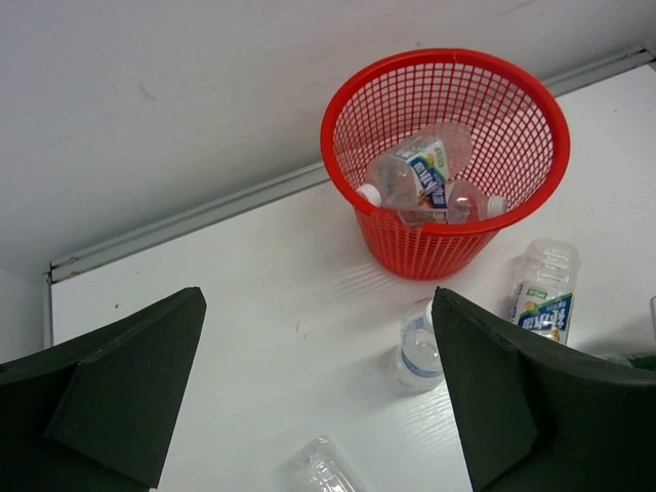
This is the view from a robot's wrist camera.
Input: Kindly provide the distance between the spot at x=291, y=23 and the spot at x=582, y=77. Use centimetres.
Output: In the real scene, the spot at x=291, y=23 and the spot at x=582, y=77 are separated by 56.2 cm, point to point.
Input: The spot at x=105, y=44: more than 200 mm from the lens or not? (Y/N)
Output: Y
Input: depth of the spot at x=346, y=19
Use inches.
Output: The distance from the camera to the spot at x=346, y=19 is 20.9 in.
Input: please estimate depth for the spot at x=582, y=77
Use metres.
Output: From the lens, the spot at x=582, y=77 is about 0.733 m away.
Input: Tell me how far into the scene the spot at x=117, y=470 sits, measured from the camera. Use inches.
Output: Relative to the camera, the spot at x=117, y=470 sits at a depth of 3.6 in.
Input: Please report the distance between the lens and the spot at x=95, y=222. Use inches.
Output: In camera coordinates, the spot at x=95, y=222 has a depth of 26.3 in.
